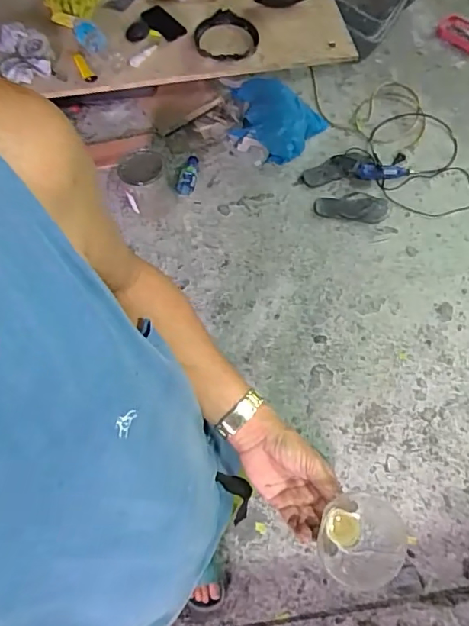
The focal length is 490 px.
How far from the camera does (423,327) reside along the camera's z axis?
1551mm

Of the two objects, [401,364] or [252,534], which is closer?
[252,534]

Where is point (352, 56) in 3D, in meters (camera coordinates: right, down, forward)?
(0.392, -0.848, 1.558)

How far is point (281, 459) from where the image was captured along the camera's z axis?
509 mm

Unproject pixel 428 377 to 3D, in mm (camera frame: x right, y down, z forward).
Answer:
(597, 197, 1486)

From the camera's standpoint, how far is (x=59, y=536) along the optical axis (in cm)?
32.1

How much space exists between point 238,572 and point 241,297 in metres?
0.78

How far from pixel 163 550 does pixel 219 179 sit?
5.000ft

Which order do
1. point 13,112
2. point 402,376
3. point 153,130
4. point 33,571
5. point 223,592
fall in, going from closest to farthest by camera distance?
point 13,112
point 33,571
point 223,592
point 402,376
point 153,130

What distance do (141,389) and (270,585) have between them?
1.14m

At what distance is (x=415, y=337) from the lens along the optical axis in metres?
1.54

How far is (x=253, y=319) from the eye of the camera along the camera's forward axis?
62.73 inches

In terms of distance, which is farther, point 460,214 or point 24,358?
point 460,214

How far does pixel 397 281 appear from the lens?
1.61 meters

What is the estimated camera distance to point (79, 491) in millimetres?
318

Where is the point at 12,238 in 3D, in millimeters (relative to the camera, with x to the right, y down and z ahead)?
(-103, -35, 238)

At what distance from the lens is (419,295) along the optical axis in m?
1.59

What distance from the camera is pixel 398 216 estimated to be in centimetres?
170.5

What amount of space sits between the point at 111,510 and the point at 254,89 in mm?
1785

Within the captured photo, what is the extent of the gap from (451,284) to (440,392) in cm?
37.4

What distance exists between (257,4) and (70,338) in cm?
169.6

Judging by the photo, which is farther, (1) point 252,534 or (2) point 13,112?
(1) point 252,534

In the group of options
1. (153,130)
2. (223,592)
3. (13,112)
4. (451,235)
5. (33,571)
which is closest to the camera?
(13,112)
